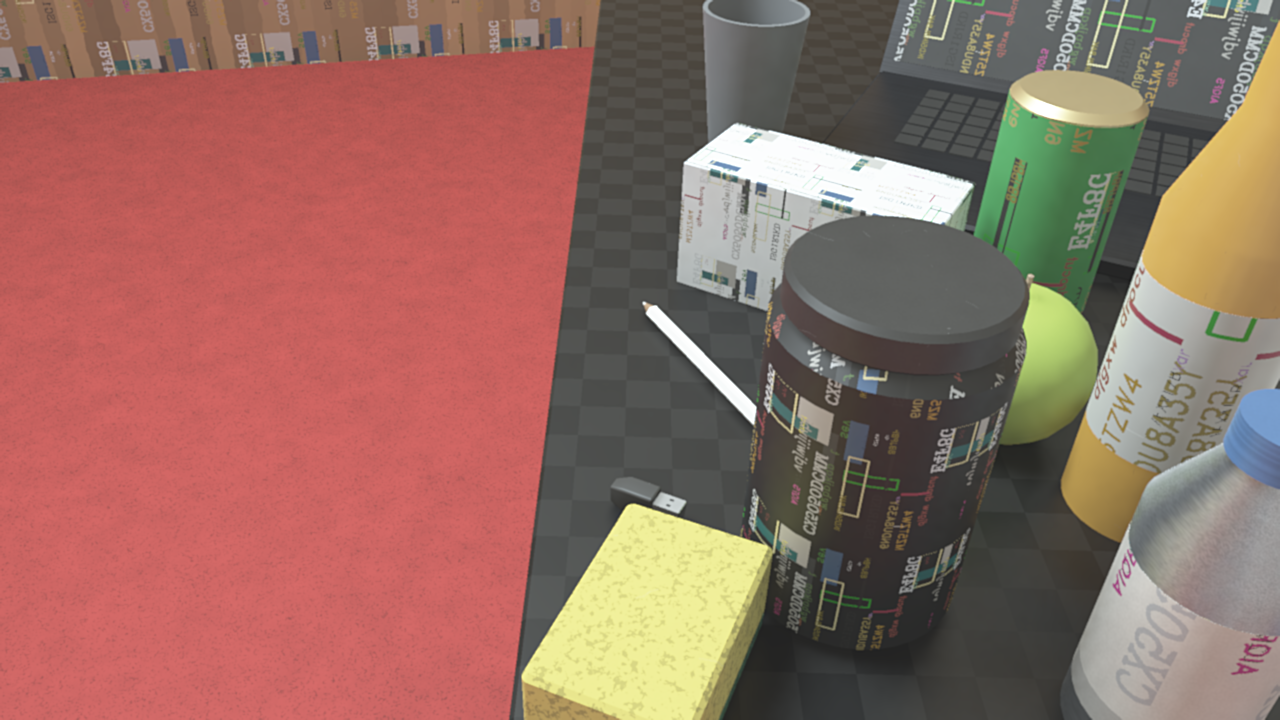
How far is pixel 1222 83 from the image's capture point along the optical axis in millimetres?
761

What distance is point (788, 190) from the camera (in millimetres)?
526

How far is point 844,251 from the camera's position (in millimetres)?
342

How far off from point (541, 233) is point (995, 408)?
2.155 meters

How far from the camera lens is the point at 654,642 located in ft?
1.102

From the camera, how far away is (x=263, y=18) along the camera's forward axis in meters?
3.152

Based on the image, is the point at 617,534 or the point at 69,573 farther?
the point at 69,573

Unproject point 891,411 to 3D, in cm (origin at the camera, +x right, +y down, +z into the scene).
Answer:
(7.6, 1.6, 31.5)

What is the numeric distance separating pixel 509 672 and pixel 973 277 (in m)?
1.224

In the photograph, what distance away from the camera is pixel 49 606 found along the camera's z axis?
150.0 cm

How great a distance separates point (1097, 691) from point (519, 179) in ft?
7.954

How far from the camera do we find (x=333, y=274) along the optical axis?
2.257 metres

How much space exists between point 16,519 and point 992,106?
156.9cm

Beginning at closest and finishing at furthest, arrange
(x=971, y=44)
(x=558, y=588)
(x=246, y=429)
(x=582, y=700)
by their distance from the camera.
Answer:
(x=582, y=700) < (x=558, y=588) < (x=971, y=44) < (x=246, y=429)

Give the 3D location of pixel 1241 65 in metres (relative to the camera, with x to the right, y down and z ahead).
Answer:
(0.436, -0.213, 0.757)

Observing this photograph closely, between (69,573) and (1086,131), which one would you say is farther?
(69,573)

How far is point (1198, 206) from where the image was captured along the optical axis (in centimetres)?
36.3
